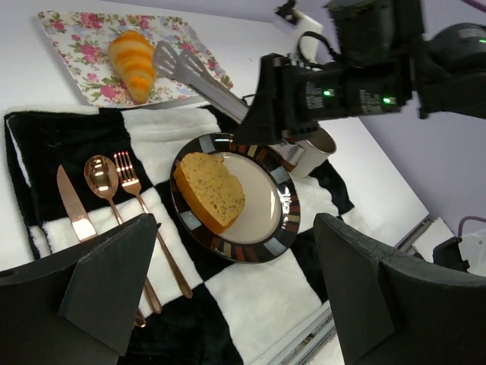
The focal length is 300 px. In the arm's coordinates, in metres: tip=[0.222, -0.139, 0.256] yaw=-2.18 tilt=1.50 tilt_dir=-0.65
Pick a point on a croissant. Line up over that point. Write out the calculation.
Croissant: pixel (130, 52)
Spot straight below the gripper: (138, 312)
Error right in the picture ≈ -0.094 m
Error up in the picture ≈ 0.376 m
Picture right, in the arm's axes = (cos(yaw), sin(yaw)) = (cos(-2.18), sin(-2.18)) = (-0.572, -0.820)
Picture up, in the arm's axes = (-sin(yaw), cos(yaw)) = (0.820, -0.572)
Move = error right × picture right + error up × picture up = -0.094 × (-0.572, -0.820) + 0.376 × (0.820, -0.572) = (0.362, -0.138) m
Target = tip + move = (0.222, -0.139) + (0.362, -0.138) = (0.584, -0.277) m
Distance to move = √(0.362² + (-0.138)²) = 0.387 m
Lined up to begin with (within 0.02 m)? 0.387 ≥ 0.02, so no
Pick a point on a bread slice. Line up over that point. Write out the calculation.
Bread slice: pixel (213, 194)
Spot straight below the gripper: (138, 312)
Error right in the picture ≈ 0.067 m
Error up in the picture ≈ 0.156 m
Picture right, in the arm's axes = (cos(yaw), sin(yaw)) = (cos(-2.18), sin(-2.18)) = (-0.572, -0.820)
Picture up, in the arm's axes = (-sin(yaw), cos(yaw)) = (0.820, -0.572)
Move = error right × picture right + error up × picture up = 0.067 × (-0.572, -0.820) + 0.156 × (0.820, -0.572) = (0.090, -0.144) m
Target = tip + move = (0.222, -0.139) + (0.090, -0.144) = (0.312, -0.283) m
Distance to move = √(0.090² + (-0.144)²) = 0.170 m
Lined up to begin with (within 0.02 m)? 0.170 ≥ 0.02, so no
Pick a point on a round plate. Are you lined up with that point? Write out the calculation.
Round plate: pixel (263, 231)
Spot straight below the gripper: (138, 312)
Error right in the picture ≈ 0.163 m
Error up in the picture ≈ 0.133 m
Picture right, in the arm's axes = (cos(yaw), sin(yaw)) = (cos(-2.18), sin(-2.18)) = (-0.572, -0.820)
Picture up, in the arm's axes = (-sin(yaw), cos(yaw)) = (0.820, -0.572)
Move = error right × picture right + error up × picture up = 0.163 × (-0.572, -0.820) + 0.133 × (0.820, -0.572) = (0.016, -0.210) m
Target = tip + move = (0.222, -0.139) + (0.016, -0.210) = (0.238, -0.349) m
Distance to move = √(0.016² + (-0.210)²) = 0.211 m
Lined up (within 0.02 m)? 0.211 ≥ 0.02, so no
